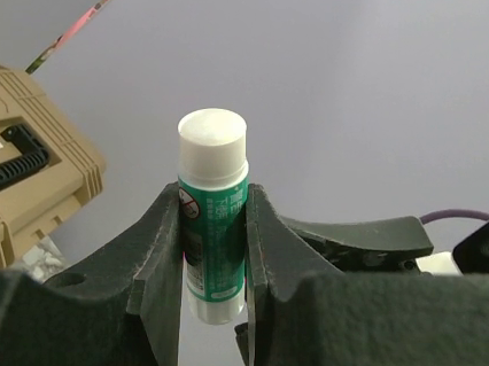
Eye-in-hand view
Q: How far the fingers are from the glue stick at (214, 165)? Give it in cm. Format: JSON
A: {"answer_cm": 3.2}
